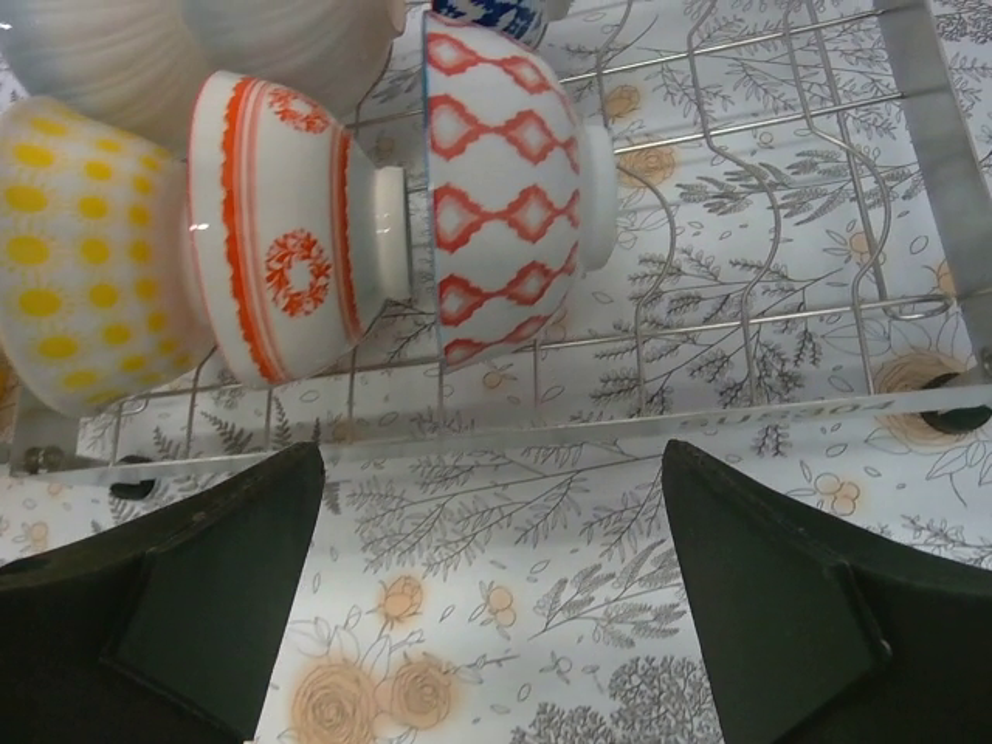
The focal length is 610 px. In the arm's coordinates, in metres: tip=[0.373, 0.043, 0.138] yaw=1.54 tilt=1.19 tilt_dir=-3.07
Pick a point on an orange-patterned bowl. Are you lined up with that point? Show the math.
Orange-patterned bowl: at (281, 233)
Spot straight below the gripper: (562, 507)
Offset right in the picture ≈ -0.064 m
Offset up in the picture ≈ 0.069 m
Picture right, in the arm's axes = (cos(yaw), sin(yaw)) = (cos(1.54), sin(1.54)) = (0.031, 1.000)
Picture up, in the arm's axes = (-sin(yaw), cos(yaw)) = (-1.000, 0.031)
Move = offset right × picture right + offset up × picture up = -0.064 × (0.031, 1.000) + 0.069 × (-1.000, 0.031) = (-0.071, -0.062) m
New position = tip + move = (0.373, 0.043) + (-0.071, -0.062) = (0.302, -0.019) m
Length of the move = √((-0.071)² + (-0.062)²) = 0.094 m
Lined up (within 0.02 m)? 0.094 ≥ 0.02, so no
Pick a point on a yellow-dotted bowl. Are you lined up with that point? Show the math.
Yellow-dotted bowl: at (78, 264)
Spot straight below the gripper: (562, 507)
Offset right in the picture ≈ -0.134 m
Offset up in the picture ≈ 0.065 m
Picture right, in the arm's axes = (cos(yaw), sin(yaw)) = (cos(1.54), sin(1.54)) = (0.031, 1.000)
Picture up, in the arm's axes = (-sin(yaw), cos(yaw)) = (-1.000, 0.031)
Move = offset right × picture right + offset up × picture up = -0.134 × (0.031, 1.000) + 0.065 × (-1.000, 0.031) = (-0.069, -0.132) m
New position = tip + move = (0.373, 0.043) + (-0.069, -0.132) = (0.304, -0.089) m
Length of the move = √((-0.069)² + (-0.132)²) = 0.149 m
Lined up (within 0.02 m)? 0.149 ≥ 0.02, so no
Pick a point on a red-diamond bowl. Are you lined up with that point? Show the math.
Red-diamond bowl: at (504, 186)
Spot straight below the gripper: (562, 507)
Offset right in the picture ≈ 0.006 m, ignoring height (the point only appears left of the landing spot because of the viewpoint)
Offset up in the picture ≈ 0.069 m
Picture right, in the arm's axes = (cos(yaw), sin(yaw)) = (cos(1.54), sin(1.54)) = (0.031, 1.000)
Picture up, in the arm's axes = (-sin(yaw), cos(yaw)) = (-1.000, 0.031)
Move = offset right × picture right + offset up × picture up = 0.006 × (0.031, 1.000) + 0.069 × (-1.000, 0.031) = (-0.069, 0.008) m
New position = tip + move = (0.373, 0.043) + (-0.069, 0.008) = (0.304, 0.051) m
Length of the move = √((-0.069)² + 0.008²) = 0.069 m
Lined up (within 0.02 m)? 0.069 ≥ 0.02, so no
